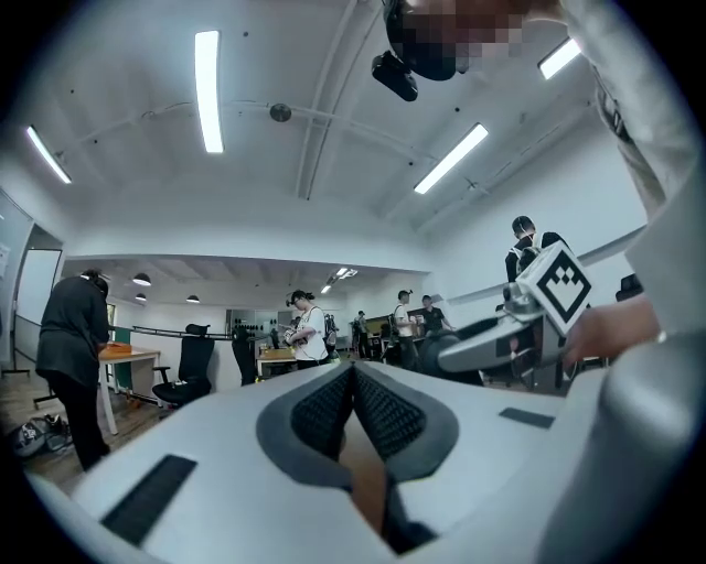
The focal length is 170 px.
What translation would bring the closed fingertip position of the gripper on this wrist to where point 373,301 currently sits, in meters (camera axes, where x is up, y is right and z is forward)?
(-0.622, 0.741, 5.506)

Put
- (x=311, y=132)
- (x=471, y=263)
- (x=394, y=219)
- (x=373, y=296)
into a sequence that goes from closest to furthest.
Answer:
1. (x=311, y=132)
2. (x=471, y=263)
3. (x=394, y=219)
4. (x=373, y=296)

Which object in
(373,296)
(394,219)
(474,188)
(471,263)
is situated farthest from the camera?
(373,296)

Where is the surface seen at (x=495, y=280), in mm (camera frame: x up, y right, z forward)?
(20, 2444, 2305)

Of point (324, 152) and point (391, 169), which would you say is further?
point (391, 169)

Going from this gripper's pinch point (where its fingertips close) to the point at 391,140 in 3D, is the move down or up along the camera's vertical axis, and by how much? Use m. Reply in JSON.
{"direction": "up", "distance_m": 1.950}

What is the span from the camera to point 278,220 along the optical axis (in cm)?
247.9

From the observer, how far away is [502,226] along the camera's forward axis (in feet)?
7.086

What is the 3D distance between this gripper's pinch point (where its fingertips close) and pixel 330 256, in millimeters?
2608

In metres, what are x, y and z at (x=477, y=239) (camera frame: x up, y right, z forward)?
(0.780, 2.327, 2.615)

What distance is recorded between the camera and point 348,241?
2850 millimetres

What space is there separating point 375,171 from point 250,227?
2.146 m

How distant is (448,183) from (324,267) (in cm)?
253.2

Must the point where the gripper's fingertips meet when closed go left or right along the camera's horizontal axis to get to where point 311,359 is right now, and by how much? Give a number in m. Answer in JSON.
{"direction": "left", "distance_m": 0.451}

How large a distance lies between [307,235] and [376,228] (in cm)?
137.1

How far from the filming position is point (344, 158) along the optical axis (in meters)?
2.132

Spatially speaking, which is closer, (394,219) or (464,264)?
(464,264)

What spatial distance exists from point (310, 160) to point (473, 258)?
3.233 meters

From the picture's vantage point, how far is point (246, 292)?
5098 millimetres

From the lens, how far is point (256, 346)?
2.087 meters

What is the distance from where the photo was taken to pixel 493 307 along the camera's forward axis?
7.804ft

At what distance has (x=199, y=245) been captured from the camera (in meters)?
1.917

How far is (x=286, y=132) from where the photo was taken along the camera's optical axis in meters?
1.713

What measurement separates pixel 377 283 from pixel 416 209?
2.924 metres

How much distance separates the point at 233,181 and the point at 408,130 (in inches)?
114.58

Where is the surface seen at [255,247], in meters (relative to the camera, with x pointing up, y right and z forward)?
(0.508, -1.418, 2.243)

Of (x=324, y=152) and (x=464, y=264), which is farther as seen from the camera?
(x=464, y=264)
